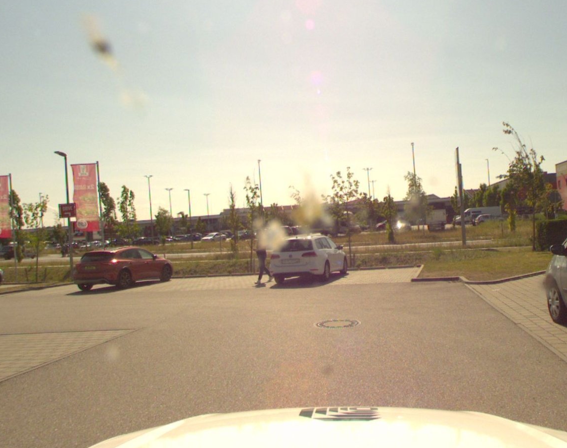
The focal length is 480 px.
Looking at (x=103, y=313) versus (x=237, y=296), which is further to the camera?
(x=237, y=296)

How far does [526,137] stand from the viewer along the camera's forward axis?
21.0m

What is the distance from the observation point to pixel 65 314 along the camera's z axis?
11371mm

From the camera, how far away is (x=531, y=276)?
1161cm

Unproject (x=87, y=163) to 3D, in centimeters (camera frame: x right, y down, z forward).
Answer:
(-1137, -350, 2966)

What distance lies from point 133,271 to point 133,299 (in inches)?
194

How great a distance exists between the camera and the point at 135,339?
745 cm

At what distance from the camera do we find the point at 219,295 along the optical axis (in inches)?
509

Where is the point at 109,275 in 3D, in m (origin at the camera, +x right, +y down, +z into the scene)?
(-5.82, 1.74, 17.06)

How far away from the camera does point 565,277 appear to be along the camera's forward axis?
630 cm

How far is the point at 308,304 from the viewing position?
32.7 feet

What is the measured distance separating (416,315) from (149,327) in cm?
463

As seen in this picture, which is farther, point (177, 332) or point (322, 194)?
point (322, 194)

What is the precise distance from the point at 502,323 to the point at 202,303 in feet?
22.1

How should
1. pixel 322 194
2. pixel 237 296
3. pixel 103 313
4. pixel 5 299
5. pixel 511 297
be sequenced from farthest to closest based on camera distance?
1. pixel 322 194
2. pixel 5 299
3. pixel 237 296
4. pixel 103 313
5. pixel 511 297

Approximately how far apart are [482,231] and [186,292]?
135ft

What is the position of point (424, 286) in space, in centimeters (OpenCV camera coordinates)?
(354, 154, 1171)

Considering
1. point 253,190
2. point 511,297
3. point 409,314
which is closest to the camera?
point 409,314

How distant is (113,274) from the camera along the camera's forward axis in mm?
17337

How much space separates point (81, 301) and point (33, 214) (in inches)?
736

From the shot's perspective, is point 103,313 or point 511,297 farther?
point 103,313

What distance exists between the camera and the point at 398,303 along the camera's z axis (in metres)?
9.25

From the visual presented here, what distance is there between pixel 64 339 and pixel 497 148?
19685mm
